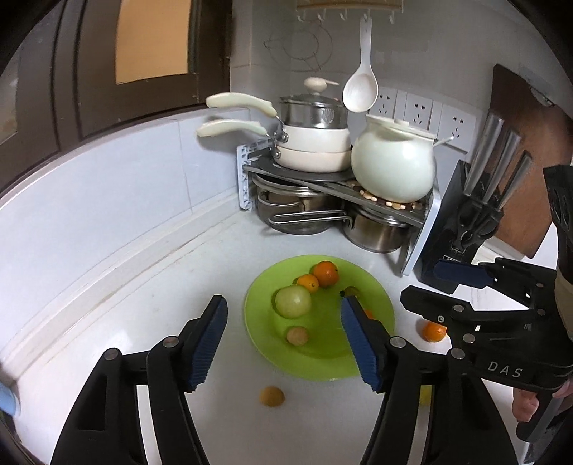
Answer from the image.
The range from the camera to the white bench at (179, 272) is thirty-seven centimetres.
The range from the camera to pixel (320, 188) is thirty-eight centimetres.
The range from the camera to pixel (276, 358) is twenty-four centimetres.
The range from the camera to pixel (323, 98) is thirty-six centimetres.
